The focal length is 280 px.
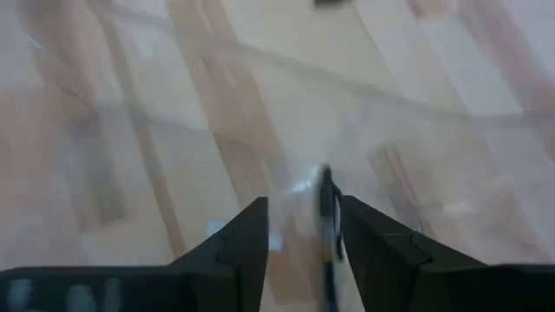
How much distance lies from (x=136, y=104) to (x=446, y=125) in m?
0.22

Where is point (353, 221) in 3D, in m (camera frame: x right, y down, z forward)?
(0.022, 0.019, 0.081)

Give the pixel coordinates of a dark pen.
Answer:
[327, 220]

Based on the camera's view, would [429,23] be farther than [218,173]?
Yes

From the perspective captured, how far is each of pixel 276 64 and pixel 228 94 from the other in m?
0.04

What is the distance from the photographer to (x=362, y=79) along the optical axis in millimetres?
206

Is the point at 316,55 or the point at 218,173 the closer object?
the point at 218,173

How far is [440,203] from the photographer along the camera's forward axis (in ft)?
0.62

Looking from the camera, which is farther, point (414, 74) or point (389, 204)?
point (414, 74)

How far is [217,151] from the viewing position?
0.18m

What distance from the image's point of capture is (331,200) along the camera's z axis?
0.590 ft

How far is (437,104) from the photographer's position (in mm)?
208

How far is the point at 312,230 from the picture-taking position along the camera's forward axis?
0.17 meters

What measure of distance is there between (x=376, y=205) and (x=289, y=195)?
0.190 feet

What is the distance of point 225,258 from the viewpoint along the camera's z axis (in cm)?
6.1

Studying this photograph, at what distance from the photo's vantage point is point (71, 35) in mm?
188

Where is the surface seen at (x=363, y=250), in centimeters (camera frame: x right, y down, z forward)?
(2.0, 2.2, 6.5)

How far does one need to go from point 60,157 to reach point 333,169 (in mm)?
169
